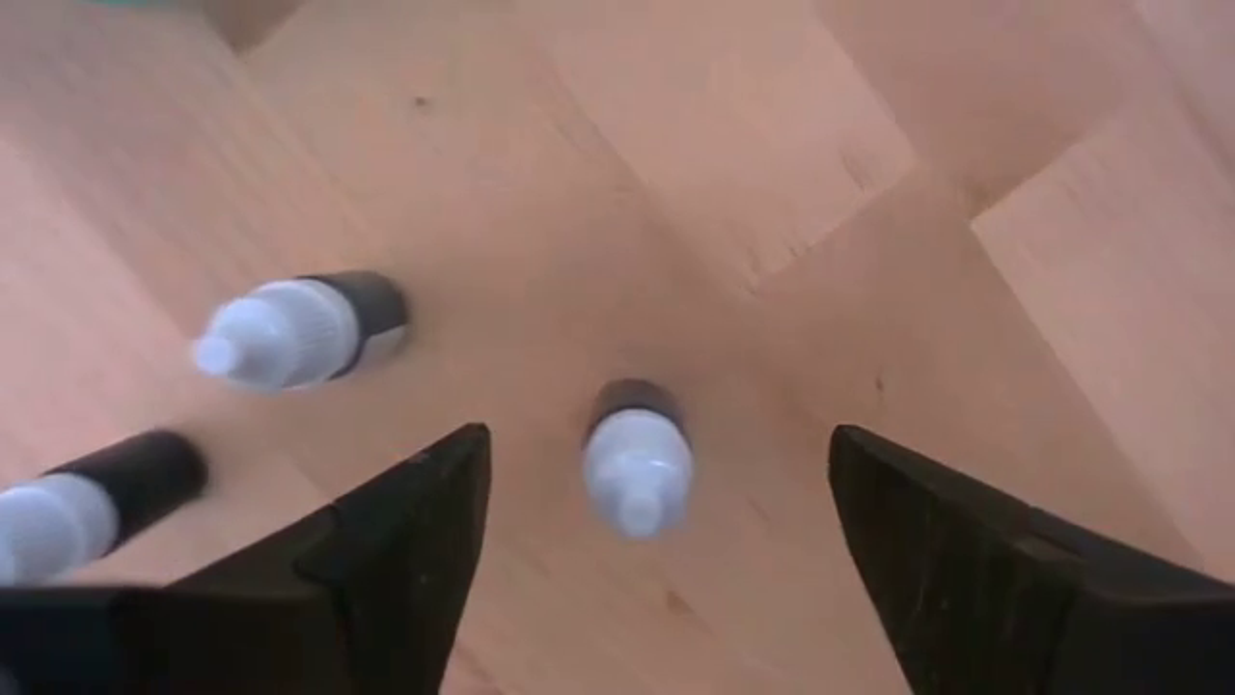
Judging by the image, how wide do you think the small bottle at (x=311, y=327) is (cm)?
It's about 1.7 cm across.
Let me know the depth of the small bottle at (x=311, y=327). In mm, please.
The depth is 95 mm.
